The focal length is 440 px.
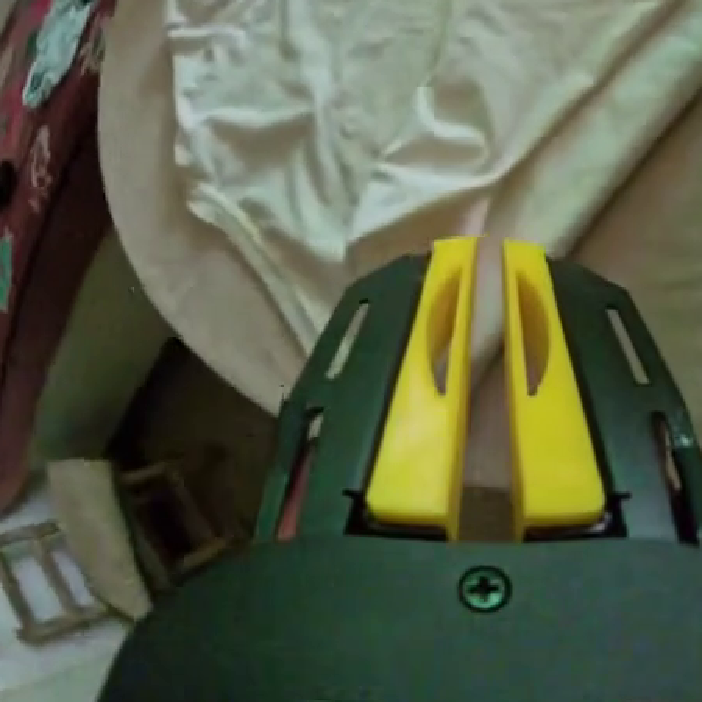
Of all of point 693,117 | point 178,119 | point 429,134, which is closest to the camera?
point 693,117

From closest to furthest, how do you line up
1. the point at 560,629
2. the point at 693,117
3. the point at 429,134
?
the point at 560,629, the point at 693,117, the point at 429,134

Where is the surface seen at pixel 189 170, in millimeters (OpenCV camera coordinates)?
(-121, -118, 292)

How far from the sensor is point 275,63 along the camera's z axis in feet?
0.832

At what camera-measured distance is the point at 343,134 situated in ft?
0.737

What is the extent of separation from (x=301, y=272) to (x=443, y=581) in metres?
0.211

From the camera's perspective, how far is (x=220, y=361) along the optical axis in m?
0.298

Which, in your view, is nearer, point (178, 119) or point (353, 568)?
point (353, 568)

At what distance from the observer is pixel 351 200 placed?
0.225 meters

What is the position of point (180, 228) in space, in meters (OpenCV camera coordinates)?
(-0.131, -0.083, 0.316)

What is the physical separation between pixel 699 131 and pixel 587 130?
0.170 ft

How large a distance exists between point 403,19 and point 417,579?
25.8 centimetres

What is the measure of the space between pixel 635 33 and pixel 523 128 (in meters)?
0.073

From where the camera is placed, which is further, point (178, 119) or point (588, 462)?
point (178, 119)

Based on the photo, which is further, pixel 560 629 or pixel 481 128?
pixel 481 128

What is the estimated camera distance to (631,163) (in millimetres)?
143

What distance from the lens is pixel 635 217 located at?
150 millimetres

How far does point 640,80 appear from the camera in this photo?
134 mm

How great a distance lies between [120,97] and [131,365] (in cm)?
102.4

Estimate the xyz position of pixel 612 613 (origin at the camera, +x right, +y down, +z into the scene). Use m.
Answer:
(0.029, 0.035, 0.044)

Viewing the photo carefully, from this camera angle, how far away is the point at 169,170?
0.325m

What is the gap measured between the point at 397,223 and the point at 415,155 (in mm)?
36

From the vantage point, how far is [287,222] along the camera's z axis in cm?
24.8
